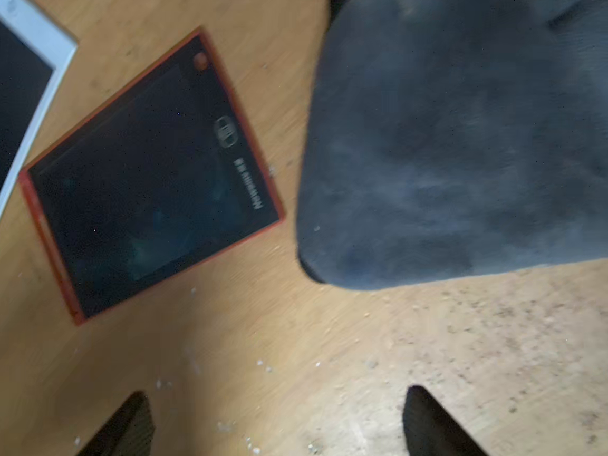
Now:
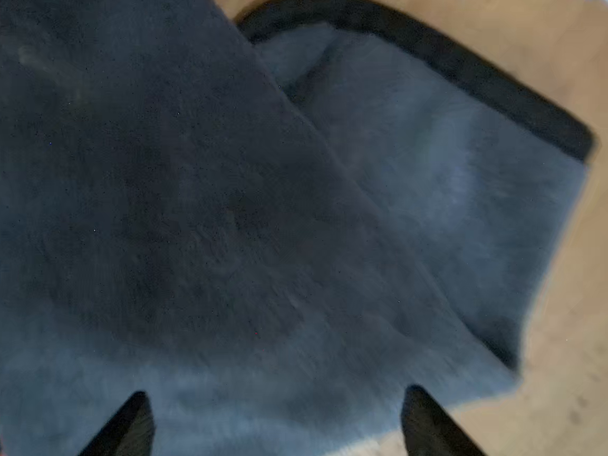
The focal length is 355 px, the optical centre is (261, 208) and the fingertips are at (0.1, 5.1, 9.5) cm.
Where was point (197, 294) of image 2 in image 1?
[449, 132]
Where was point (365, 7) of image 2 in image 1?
out of view
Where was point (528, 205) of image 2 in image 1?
out of view
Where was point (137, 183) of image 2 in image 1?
[429, 66]
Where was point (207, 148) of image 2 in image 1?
[478, 50]
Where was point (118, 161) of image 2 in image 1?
[417, 52]
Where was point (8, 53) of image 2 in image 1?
out of view
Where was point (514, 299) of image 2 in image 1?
out of view
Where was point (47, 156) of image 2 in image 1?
[383, 41]
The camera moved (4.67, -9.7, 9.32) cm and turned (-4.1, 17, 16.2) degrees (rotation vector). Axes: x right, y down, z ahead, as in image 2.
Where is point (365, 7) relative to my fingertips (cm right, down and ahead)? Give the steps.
Match in image 1: out of view, so can't triangulate
Depth ≈ 11.6 cm
Right of the camera ≈ 3.4 cm
Down from the camera ≈ -6.1 cm
From the fingertips = (right, down, depth) - fingertips = (3.4, -6.1, 11.6) - (0.1, 5.1, 9.5) = (3.3, -11.2, 2.1) cm
If I closed now, would that point be between the fingertips? no
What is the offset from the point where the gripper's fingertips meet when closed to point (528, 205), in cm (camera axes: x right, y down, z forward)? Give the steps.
Match in image 1: out of view, so can't triangulate
Depth ≈ 12.5 cm
Right of the camera = (x - centre x) × depth / focal length = (528 - 261) × 12.5 / 355 = 9.4 cm
Down from the camera = (y - centre y) × depth / focal length = (205 - 208) × 12.5 / 355 = -0.1 cm
From the fingertips = (right, down, depth) - fingertips = (9.4, -0.1, 12.5) - (0.1, 5.1, 9.5) = (9.3, -5.2, 3.0) cm
If I closed now, would that point be between the fingertips? no
